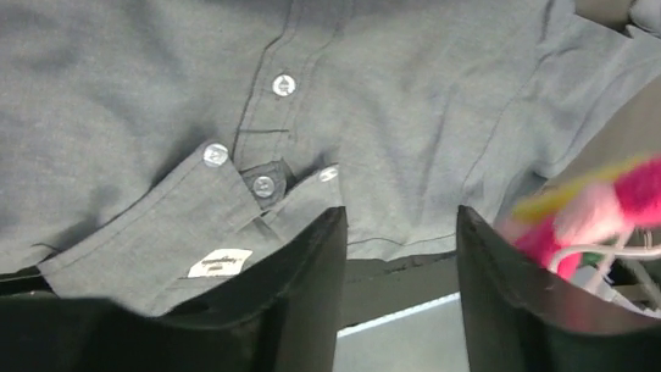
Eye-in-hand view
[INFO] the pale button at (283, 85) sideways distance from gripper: 6.1 cm left
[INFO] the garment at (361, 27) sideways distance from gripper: 2.0 cm left
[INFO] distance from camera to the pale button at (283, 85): 25.1 cm
